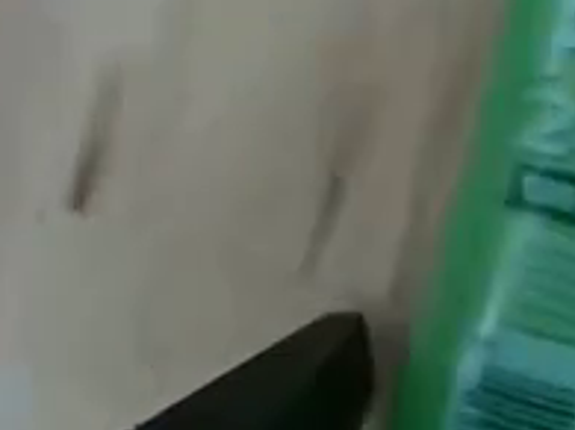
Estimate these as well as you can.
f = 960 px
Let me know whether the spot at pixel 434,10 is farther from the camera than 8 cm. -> yes
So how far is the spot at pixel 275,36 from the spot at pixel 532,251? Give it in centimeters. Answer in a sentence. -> The 3D distance between the spot at pixel 275,36 and the spot at pixel 532,251 comes to 4.2 cm.
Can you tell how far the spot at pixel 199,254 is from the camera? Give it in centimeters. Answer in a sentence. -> The estimated depth of the spot at pixel 199,254 from the camera is 11.2 cm.
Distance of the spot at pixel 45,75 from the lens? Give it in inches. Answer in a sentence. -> The spot at pixel 45,75 lies at roughly 4.4 in from the camera.
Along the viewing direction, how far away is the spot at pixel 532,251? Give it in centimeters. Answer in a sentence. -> The z-distance from the camera to the spot at pixel 532,251 is 8.0 cm.
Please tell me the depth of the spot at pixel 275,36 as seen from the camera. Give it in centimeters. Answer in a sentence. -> The range from the camera to the spot at pixel 275,36 is 10.7 cm.
